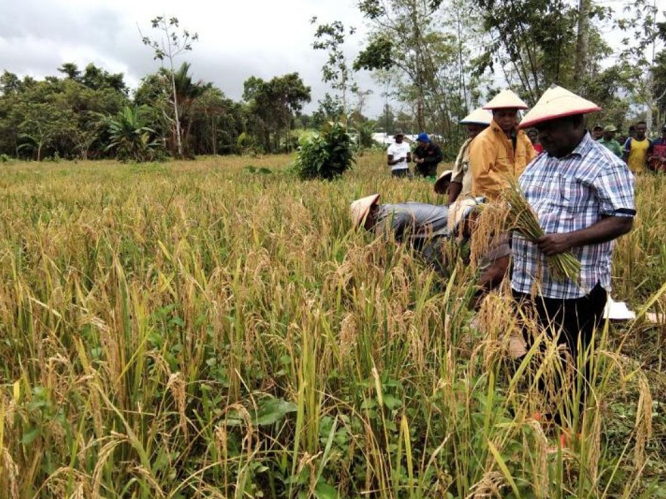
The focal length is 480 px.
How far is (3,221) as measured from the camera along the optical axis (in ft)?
12.1

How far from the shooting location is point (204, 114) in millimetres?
29691

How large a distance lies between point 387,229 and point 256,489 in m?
1.70

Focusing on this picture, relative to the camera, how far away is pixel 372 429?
1.45 meters

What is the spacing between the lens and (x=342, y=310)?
207 centimetres

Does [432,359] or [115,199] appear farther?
[115,199]

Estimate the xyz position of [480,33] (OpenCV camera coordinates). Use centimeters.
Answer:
(456, -669, 1469)

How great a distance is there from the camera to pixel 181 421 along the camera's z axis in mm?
1267

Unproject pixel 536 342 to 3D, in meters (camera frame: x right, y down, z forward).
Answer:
(0.59, 0.27, 1.37)

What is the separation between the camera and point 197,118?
29838mm

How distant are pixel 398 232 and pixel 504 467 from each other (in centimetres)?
228

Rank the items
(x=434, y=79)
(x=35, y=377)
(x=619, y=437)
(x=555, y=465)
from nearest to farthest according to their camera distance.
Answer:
1. (x=555, y=465)
2. (x=35, y=377)
3. (x=619, y=437)
4. (x=434, y=79)

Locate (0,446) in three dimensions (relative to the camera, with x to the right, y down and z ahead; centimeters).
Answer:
(-73, 43, 105)

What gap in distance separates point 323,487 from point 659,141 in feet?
28.1

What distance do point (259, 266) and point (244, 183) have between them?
568cm

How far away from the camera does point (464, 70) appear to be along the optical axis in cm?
1574

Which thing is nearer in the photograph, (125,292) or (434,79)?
(125,292)

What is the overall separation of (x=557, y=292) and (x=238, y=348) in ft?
4.22

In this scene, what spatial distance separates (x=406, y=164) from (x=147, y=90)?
2541 centimetres

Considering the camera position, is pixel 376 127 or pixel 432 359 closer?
pixel 432 359

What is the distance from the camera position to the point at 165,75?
25642mm

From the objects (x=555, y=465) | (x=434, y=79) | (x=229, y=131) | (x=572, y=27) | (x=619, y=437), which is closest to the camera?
(x=555, y=465)

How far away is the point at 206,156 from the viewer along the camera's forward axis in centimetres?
2735
